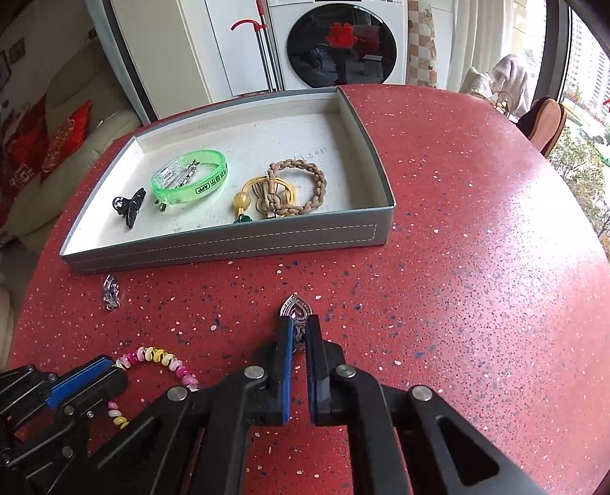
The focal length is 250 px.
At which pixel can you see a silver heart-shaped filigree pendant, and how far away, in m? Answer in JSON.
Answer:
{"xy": [296, 309], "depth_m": 0.141}

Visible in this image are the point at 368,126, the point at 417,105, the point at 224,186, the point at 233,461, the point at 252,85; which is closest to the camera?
the point at 233,461

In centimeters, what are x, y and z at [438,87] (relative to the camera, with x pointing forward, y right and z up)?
(100.3, 72.8, 87.6)

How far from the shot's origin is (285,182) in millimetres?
190

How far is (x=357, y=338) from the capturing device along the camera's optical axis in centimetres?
13.1

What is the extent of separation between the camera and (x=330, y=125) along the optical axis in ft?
0.85

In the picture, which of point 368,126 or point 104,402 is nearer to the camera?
point 104,402

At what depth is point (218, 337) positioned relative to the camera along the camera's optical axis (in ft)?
0.45

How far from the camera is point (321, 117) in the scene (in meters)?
0.27

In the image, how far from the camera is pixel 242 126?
0.28 metres

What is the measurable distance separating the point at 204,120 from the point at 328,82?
38.97 inches

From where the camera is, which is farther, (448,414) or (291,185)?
(291,185)

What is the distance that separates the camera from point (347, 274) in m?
0.15

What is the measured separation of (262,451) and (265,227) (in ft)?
0.42

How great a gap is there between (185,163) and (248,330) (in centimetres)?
18.6

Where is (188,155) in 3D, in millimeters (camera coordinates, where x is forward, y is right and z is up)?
(225, -118, 97)

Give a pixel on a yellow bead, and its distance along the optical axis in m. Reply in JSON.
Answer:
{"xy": [242, 199], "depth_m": 0.184}

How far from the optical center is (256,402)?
0.214 ft

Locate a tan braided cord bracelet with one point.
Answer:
(301,185)

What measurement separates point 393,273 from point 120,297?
0.691ft
